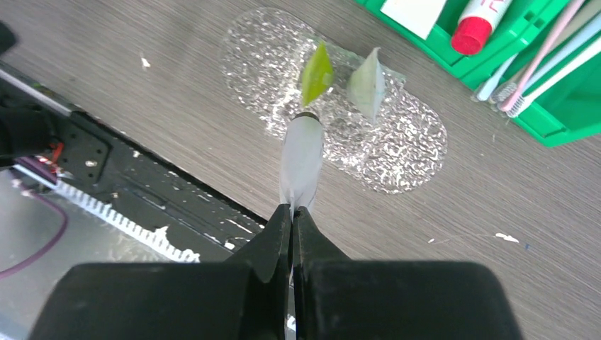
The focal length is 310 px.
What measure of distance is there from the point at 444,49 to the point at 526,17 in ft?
0.212

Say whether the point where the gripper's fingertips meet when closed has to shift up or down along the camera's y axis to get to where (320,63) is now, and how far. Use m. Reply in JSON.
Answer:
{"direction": "up", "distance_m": 0.128}

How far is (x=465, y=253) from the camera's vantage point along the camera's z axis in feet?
1.286

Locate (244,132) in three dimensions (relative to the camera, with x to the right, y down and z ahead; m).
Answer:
(-0.065, -0.052, 0.383)

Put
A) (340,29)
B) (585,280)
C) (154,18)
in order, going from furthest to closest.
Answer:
(585,280), (154,18), (340,29)

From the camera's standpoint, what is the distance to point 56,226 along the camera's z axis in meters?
0.463

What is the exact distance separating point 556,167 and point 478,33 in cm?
20.3

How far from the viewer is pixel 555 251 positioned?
37.6cm

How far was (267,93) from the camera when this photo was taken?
1.195ft

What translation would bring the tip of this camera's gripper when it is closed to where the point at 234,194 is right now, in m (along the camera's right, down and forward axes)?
(-0.080, 0.009, 0.261)

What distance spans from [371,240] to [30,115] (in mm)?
461

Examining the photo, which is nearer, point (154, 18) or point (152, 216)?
point (154, 18)

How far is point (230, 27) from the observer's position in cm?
34.9

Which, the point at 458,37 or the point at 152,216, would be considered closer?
the point at 458,37

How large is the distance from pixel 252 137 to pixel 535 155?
33.0cm

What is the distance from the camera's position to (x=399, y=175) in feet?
1.219

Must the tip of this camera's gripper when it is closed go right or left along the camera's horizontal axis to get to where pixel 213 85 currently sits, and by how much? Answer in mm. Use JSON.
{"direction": "left", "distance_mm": 98}

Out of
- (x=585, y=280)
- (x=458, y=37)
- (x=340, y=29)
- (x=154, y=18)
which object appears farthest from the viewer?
(x=585, y=280)

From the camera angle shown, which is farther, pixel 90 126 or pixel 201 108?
pixel 90 126

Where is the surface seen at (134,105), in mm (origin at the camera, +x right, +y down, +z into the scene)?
(-209, -88, 392)

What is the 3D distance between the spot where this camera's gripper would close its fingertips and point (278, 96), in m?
0.241

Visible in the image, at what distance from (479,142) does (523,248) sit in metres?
0.153

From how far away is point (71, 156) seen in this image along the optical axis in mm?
414

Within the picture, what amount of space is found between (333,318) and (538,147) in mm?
415

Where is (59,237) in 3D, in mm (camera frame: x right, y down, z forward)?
(-364, 98, 466)

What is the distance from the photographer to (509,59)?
0.276 metres

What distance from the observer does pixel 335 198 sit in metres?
0.394
